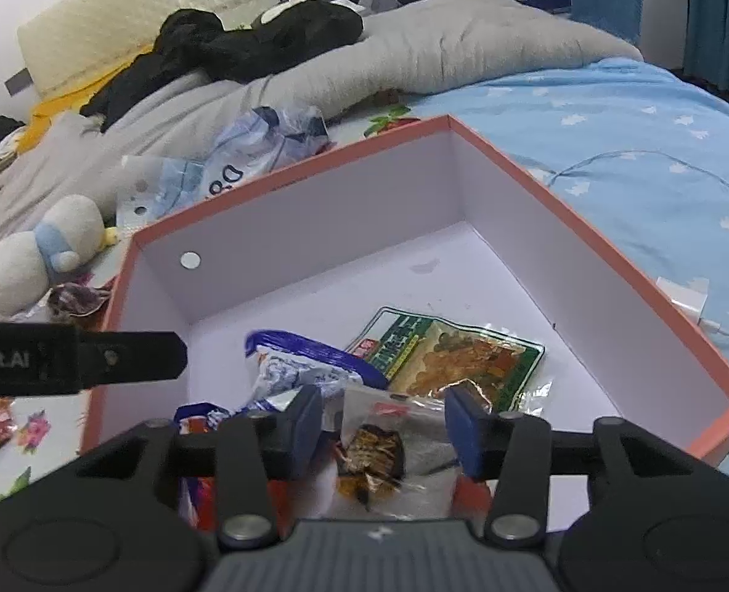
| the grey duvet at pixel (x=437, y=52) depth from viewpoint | 65.4 centimeters |
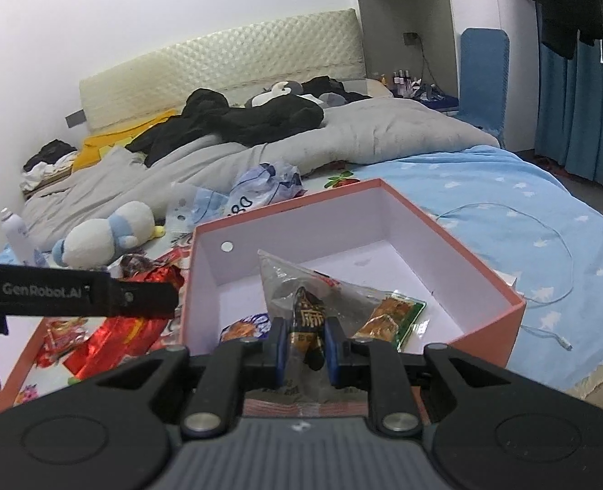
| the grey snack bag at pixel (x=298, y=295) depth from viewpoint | 15.1 centimeters |
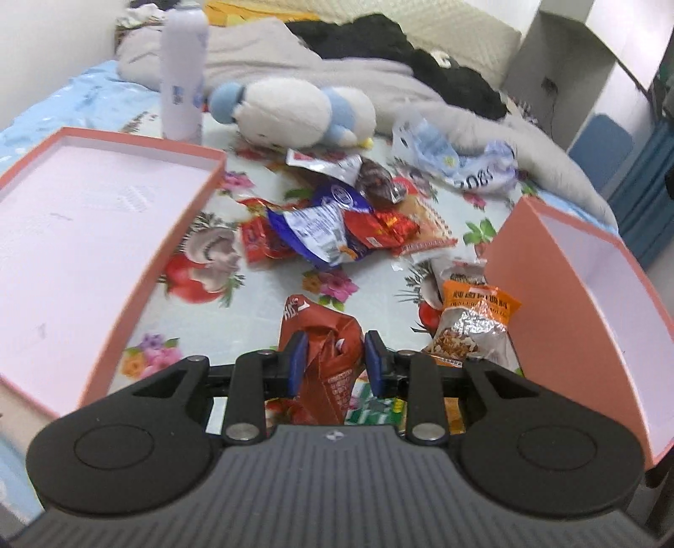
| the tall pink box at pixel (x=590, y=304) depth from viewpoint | 22.1 centimeters |
